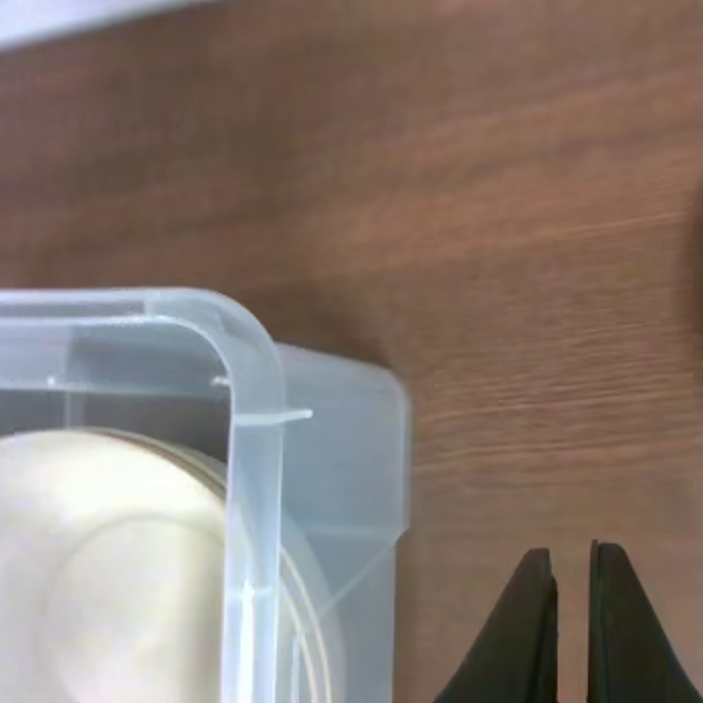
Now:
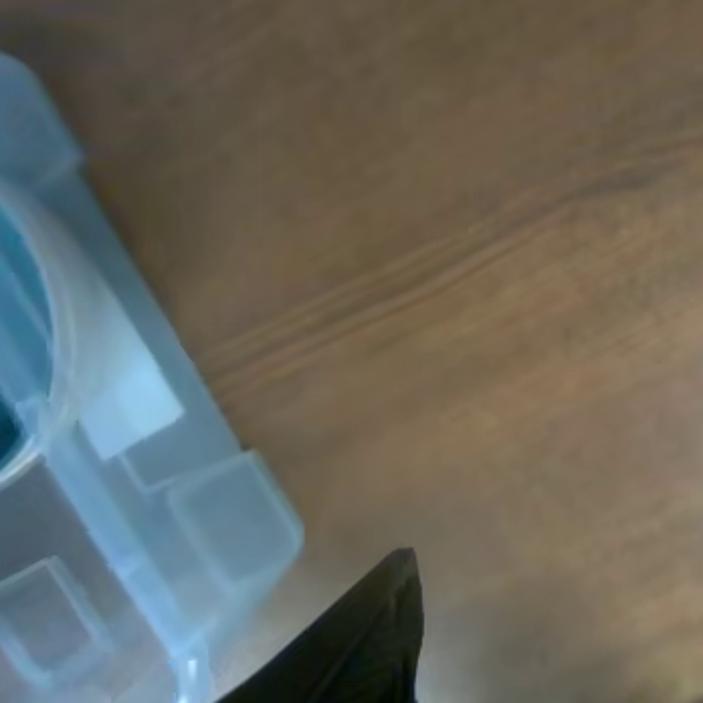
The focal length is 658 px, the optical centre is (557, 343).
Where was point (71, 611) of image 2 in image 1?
out of view
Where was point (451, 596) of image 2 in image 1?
out of view
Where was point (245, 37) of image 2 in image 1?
[625, 438]
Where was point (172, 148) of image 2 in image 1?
[466, 526]
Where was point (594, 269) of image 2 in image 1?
out of view
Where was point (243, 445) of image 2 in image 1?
out of view
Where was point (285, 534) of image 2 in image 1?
out of view
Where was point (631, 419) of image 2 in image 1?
out of view
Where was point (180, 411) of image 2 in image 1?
out of view
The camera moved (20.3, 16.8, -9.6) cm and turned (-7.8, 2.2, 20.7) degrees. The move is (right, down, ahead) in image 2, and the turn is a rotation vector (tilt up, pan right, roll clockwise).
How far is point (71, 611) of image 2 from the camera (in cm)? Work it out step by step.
In image 1: out of view, so can't triangulate
Estimated depth: about 44.1 cm
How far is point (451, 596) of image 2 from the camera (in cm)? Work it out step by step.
In image 1: out of view, so can't triangulate
Estimated depth: about 41.1 cm
